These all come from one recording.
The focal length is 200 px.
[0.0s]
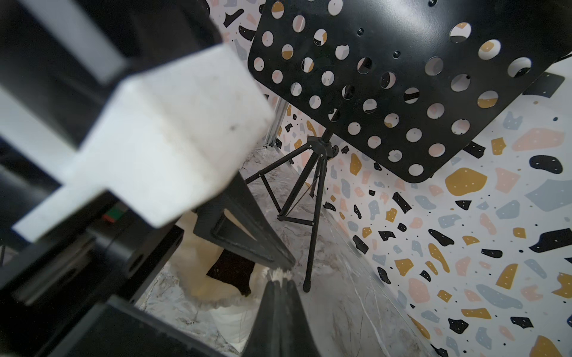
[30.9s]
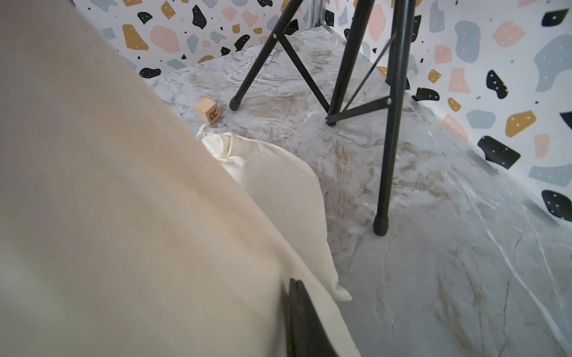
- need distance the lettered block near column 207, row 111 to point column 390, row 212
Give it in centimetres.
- 33.3 centimeters
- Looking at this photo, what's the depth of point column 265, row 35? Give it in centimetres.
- 56.3 centimeters
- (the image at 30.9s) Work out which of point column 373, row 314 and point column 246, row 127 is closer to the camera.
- point column 373, row 314
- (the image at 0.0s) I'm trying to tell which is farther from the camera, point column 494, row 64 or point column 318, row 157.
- point column 318, row 157
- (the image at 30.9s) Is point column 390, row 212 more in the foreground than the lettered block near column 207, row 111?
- yep
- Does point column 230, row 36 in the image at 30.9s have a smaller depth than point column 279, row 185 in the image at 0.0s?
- yep
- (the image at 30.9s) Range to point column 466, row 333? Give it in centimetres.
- 21.8 centimeters
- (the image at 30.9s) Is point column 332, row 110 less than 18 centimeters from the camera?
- nope
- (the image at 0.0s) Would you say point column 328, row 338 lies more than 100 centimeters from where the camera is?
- nope
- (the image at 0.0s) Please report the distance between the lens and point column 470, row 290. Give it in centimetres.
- 44.2 centimeters
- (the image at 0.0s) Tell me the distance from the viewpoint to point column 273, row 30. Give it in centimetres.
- 35.3 centimeters
